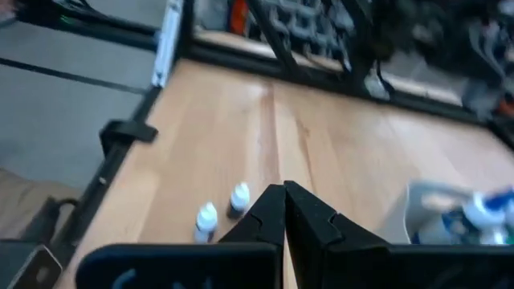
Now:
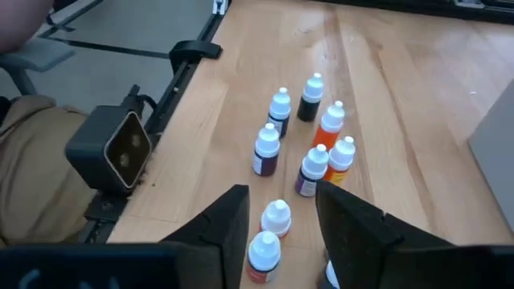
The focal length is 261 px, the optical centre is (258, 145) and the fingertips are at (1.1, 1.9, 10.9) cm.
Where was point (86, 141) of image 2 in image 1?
out of view
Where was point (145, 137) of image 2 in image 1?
[56, 263]
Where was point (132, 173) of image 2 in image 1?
out of view
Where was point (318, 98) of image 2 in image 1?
[245, 198]
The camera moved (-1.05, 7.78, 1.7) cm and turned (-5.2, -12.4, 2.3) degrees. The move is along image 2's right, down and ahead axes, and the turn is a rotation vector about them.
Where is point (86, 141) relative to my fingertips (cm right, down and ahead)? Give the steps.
In image 1: out of view, so can't triangulate
Depth ≈ 15.6 cm
Right of the camera = (x - centre x) * depth / focal length = (86 - 258) * 15.6 / 261 = -10.3 cm
Down from the camera = (y - centre y) * depth / focal length = (141 - 145) * 15.6 / 261 = -0.2 cm
From the fingertips = (right, down, depth) - fingertips = (-10.3, -0.2, 15.6) - (1.1, 1.9, 10.9) = (-11.4, -2.1, 4.7) cm
Between the fingers? no
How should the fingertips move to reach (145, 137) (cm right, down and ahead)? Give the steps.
In image 1: (56, 263)
Lens distortion: small
With the camera's turn undone = (56, 263) rotated by (5.2, 12.4, -2.3) degrees = (143, 229)
Parallax in y = 229 - 137 = 92 px
Pixels from centre = 229 - 145 = 84 px
Depth = (focal length * move down - pixels from centre * move ahead) / parallax = (261 * 7.78 - 84 * 1.7) / 92 = (2030.58 - 142.8) / 92 = 1887.78 / 92 = 20.5 cm
Right of the camera = (x - centre x) * depth / focal length = (145 - 258) * 20.5 / 261 = -8.9 cm
Down from the camera = (y - centre y) * depth / focal length = (137 - 145) * 20.5 / 261 = -0.6 cm
From the fingertips = (right, down, depth) - fingertips = (-8.9, -0.6, 20.5) - (1.1, 1.9, 10.9) = (-10.0, -2.5, 9.6) cm
Between the fingers? no
